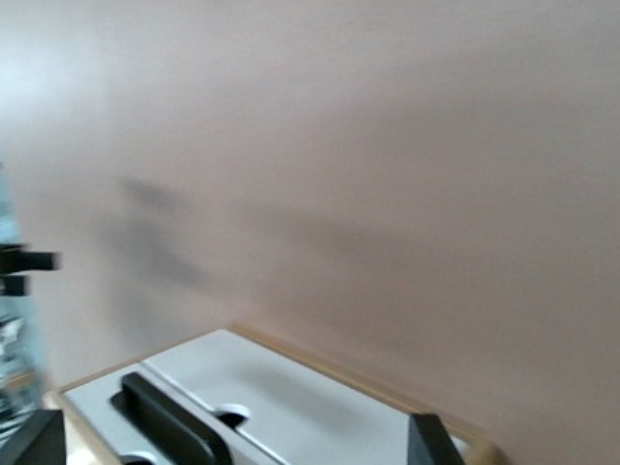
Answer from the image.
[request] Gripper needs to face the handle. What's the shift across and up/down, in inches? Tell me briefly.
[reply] About 2.3 in to the left and 4.9 in down.
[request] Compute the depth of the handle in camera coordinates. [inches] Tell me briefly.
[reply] It's 16.1 in away.
